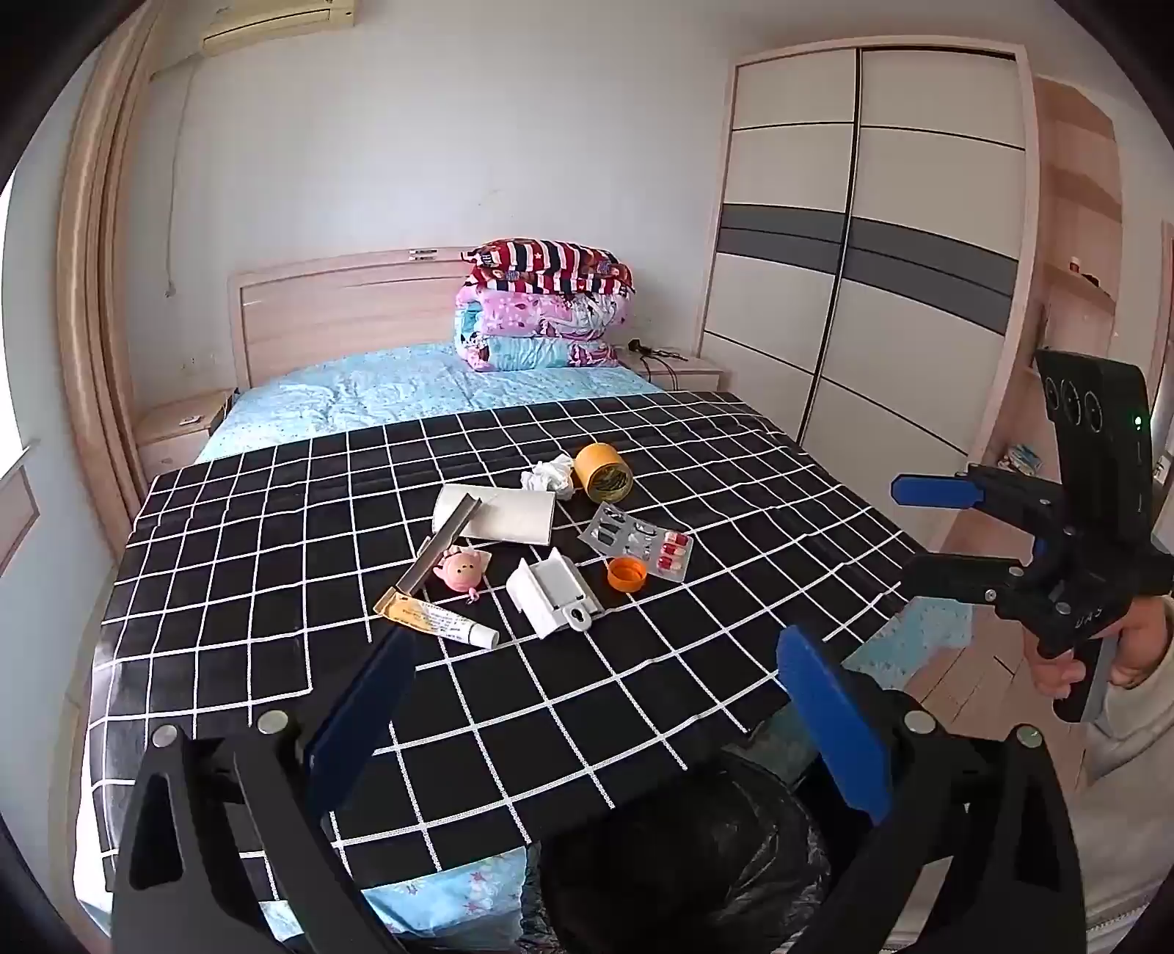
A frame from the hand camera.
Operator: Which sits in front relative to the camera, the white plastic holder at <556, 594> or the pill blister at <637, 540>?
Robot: Of the pill blister at <637, 540> and the white plastic holder at <556, 594>, the one nearer the lens is the white plastic holder.
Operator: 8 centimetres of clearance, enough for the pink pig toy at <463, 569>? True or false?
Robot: True
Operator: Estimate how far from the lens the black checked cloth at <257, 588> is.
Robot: From the lens, the black checked cloth at <257, 588> is about 27.8 centimetres away.
